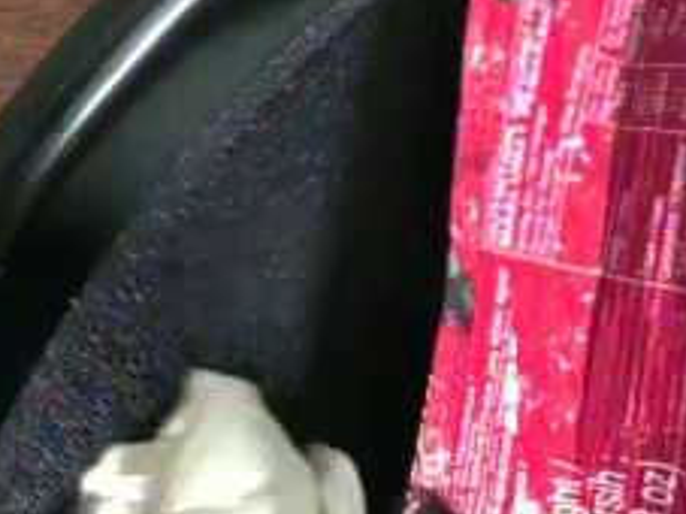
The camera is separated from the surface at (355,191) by 130 millimeters.
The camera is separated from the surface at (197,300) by 129 millimeters.
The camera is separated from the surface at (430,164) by 130 millimeters.
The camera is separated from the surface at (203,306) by 129 millimeters.
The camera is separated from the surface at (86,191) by 117 millimeters.
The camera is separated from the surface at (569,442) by 119 millimeters.
